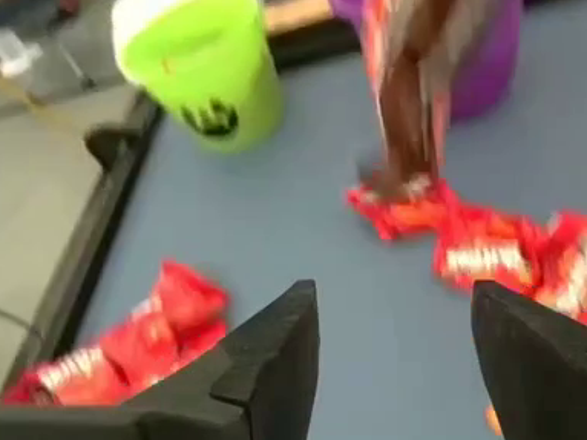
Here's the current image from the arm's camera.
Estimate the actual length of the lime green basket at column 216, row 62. 17.2 cm
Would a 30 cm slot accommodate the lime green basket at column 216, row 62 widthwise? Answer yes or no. yes
